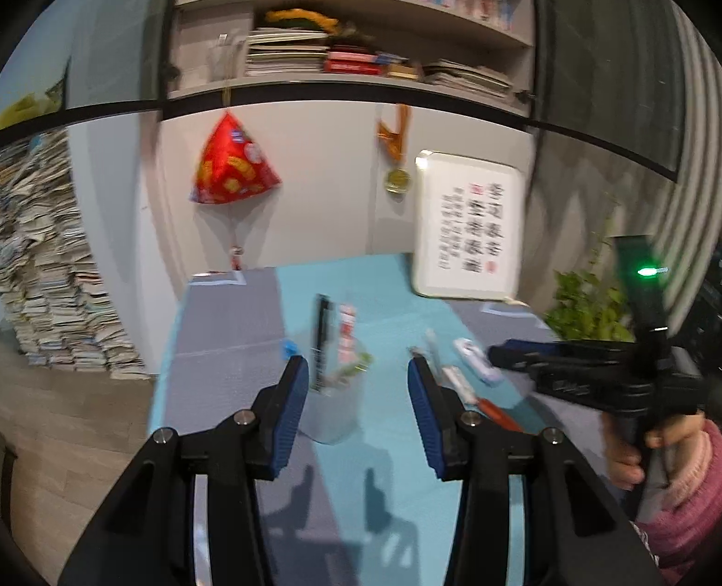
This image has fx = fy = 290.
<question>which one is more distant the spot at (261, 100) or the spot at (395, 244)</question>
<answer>spot at (395, 244)</answer>
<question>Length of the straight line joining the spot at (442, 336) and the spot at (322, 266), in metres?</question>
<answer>0.253</answer>
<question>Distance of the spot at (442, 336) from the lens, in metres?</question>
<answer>0.385</answer>
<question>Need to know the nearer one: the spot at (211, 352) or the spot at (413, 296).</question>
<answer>spot at (211, 352)</answer>
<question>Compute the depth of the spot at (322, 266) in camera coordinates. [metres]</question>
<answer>0.519</answer>
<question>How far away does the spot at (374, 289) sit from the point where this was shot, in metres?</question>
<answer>0.468</answer>
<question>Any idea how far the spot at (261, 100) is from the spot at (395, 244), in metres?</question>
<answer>0.521</answer>
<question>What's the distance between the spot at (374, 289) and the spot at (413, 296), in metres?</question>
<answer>0.064</answer>
